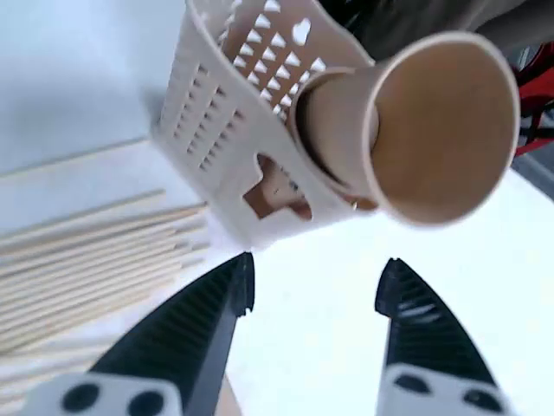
**Verify: the spot at (17, 152) has smaller depth from the camera than the spot at (222, 57). (Y/N)**
N

**Which is further into the scene, the spot at (14, 383) or the spot at (93, 42)?**
spot at (93, 42)

**I want to know how far the spot at (87, 172) is from the camera. Use m. Round it. Just the number.**
0.30

